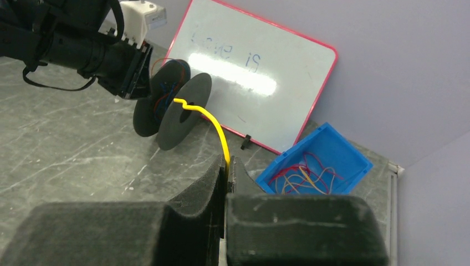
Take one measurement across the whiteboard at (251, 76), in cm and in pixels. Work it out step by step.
Physical size ≈ 41.4 cm
Endpoints: (173, 41), (314, 104)
Apparent size = √((314 − 173)² + (104 − 41)²) = 154 px
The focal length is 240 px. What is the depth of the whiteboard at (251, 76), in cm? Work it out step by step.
Distance = focal length × physical size ÷ apparent size = 240 × 41.4 ÷ 154 = 64.5 cm
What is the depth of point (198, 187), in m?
0.09
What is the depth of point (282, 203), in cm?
3.3
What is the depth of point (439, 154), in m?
0.64
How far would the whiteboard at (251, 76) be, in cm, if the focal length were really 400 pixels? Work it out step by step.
Distance = focal length × physical size ÷ apparent size = 400 × 41.4 ÷ 154 = 107.5 cm
